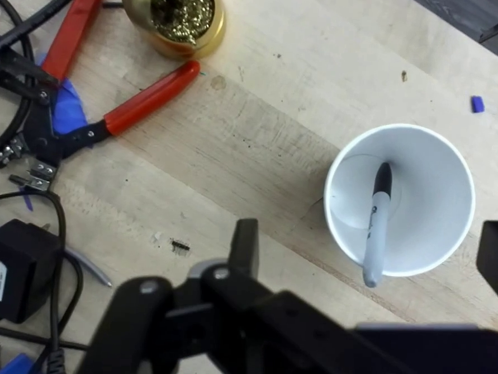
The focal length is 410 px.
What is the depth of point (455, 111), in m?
0.344
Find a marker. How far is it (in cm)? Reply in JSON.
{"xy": [373, 262], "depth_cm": 22.4}
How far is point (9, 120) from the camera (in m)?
0.330
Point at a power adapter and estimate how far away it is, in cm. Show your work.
Location: (23, 248)
Edge pixels: (2, 317), (30, 224)
Size in the image = sqrt((30 - 2)^2 + (317 - 224)^2) = 97 px
Real size: about 7.3 cm
Distance = focal length * real size / size in the image = 410 * 7.3 / 97 = 30.9 cm
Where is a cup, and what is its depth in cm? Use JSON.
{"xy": [433, 185], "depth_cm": 27.9}
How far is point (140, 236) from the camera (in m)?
0.340
